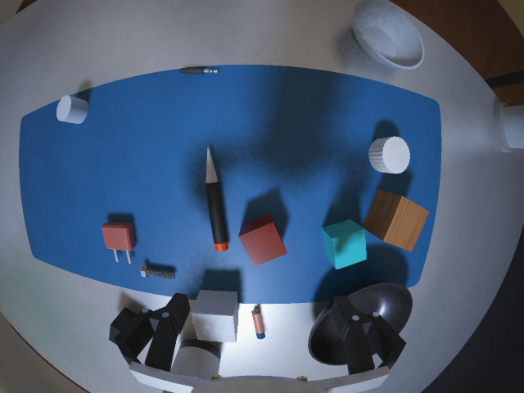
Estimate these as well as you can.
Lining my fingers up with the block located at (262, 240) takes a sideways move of 0.1 centimetres right.
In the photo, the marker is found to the left of the gripper.
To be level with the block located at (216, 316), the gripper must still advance 2.5 centimetres.
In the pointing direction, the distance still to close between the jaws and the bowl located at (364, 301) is 6.5 centimetres.
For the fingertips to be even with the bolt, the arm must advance 5.6 centimetres.
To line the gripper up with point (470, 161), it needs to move 30.0 centimetres right.
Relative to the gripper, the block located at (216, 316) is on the left.
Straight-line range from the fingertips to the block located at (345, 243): 8.8 centimetres.
